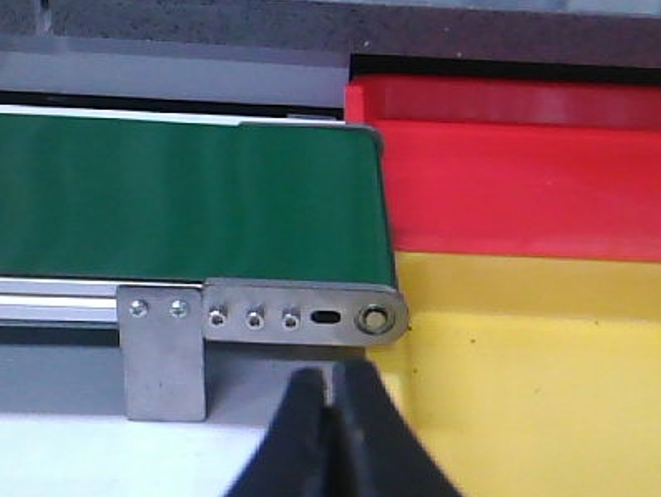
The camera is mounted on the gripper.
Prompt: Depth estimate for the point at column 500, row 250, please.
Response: 41.7 centimetres

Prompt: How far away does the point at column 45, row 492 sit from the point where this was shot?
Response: 31.8 centimetres

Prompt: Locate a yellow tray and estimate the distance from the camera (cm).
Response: column 631, row 408, 37.0 centimetres

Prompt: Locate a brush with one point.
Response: not in view

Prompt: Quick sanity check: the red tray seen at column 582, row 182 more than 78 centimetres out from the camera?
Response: no

